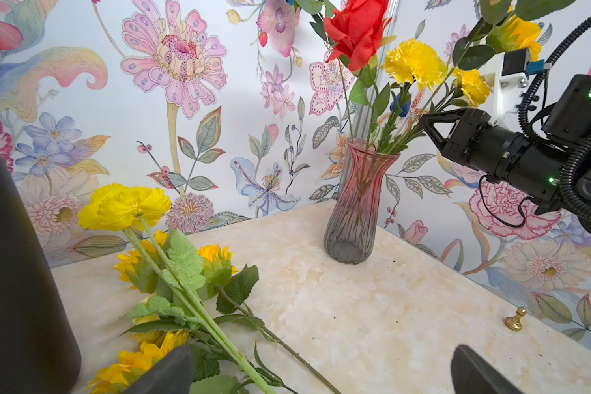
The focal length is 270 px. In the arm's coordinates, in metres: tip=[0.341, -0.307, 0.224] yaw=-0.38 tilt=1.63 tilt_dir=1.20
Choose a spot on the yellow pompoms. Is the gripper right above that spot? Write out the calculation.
Yellow pompoms: pixel (414, 62)
Spot straight below the gripper: below the picture
Error right in the picture ≈ 0.086 m
Error up in the picture ≈ 0.286 m
Picture right, in the arm's axes = (cos(yaw), sin(yaw)) = (cos(-0.38), sin(-0.38)) = (0.929, -0.371)
Picture up, in the arm's axes = (-sin(yaw), cos(yaw)) = (0.371, 0.929)
Move = error right × picture right + error up × picture up = 0.086 × (0.929, -0.371) + 0.286 × (0.371, 0.929) = (0.186, 0.234) m
Goal = tip + move = (0.341, -0.307) + (0.186, 0.234) = (0.527, -0.073) m
Distance to move = √(0.186² + 0.234²) = 0.299 m
Lined up (within 0.02 m)? 0.299 ≥ 0.02, so no
